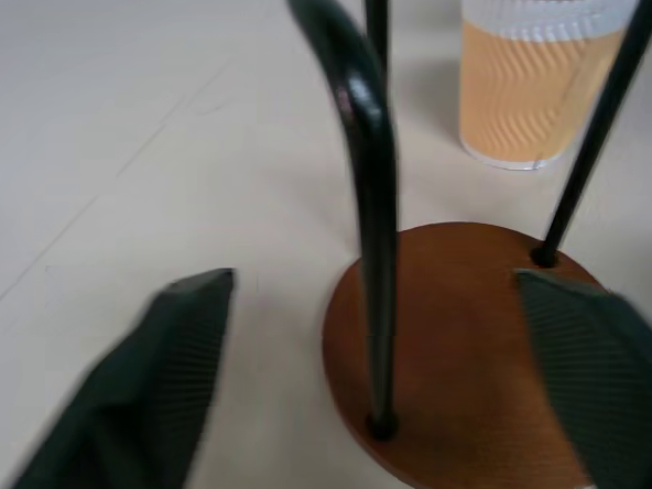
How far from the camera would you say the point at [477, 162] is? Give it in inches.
approximately 8.7 inches

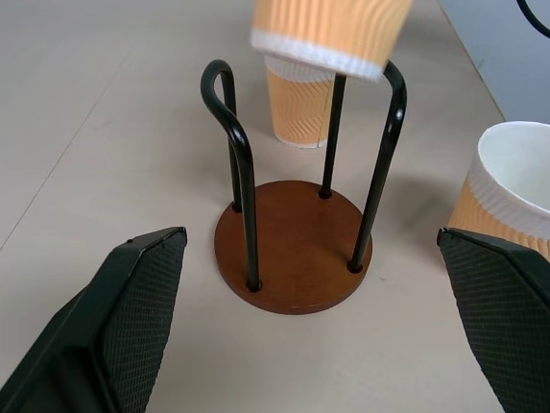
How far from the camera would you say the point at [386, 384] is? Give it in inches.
approximately 7.8 inches

